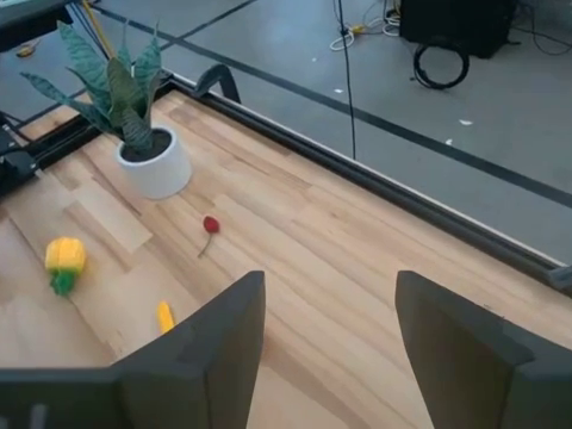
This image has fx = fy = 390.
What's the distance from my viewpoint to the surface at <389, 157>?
Close to 1.898 m.
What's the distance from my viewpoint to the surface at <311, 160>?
Close to 0.628 m.
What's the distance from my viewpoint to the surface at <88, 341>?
Close to 0.479 m.
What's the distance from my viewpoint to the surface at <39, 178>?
Close to 0.708 m.
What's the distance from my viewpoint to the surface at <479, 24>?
Close to 2.189 m.
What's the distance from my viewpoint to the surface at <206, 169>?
Close to 0.653 m.
